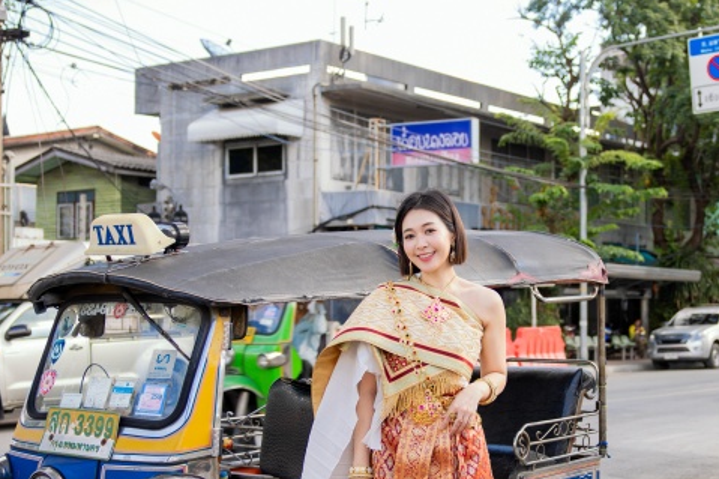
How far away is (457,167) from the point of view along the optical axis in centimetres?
3036

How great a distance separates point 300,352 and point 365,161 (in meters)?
14.9

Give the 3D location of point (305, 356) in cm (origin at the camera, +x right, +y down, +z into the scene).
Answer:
(-65, 142, 1433)

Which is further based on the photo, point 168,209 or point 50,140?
point 50,140

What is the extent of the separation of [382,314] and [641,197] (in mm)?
25111

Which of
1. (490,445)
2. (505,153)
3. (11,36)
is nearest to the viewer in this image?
(490,445)

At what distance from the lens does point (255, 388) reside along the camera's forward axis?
13644 mm

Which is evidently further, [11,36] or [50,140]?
[50,140]

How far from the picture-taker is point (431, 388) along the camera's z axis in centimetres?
420

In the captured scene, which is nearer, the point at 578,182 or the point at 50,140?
the point at 578,182

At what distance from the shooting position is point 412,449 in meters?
4.15

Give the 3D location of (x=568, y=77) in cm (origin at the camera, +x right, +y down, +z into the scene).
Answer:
(570, -442, 3201)

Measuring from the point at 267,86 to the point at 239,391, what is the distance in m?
16.1

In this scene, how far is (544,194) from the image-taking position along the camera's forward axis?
28.0 metres

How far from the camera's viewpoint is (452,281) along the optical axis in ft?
14.4

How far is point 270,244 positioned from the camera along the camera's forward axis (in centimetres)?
506

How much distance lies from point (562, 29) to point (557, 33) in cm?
17

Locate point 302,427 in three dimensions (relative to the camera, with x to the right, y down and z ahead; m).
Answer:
(-0.25, 0.82, 5.16)

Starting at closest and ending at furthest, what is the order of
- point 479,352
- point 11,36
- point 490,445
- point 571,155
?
point 479,352 < point 490,445 < point 11,36 < point 571,155

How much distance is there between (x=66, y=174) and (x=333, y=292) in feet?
98.2

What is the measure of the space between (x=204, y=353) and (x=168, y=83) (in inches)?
1074

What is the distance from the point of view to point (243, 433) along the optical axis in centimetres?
640

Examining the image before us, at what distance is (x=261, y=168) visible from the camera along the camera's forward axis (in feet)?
96.5
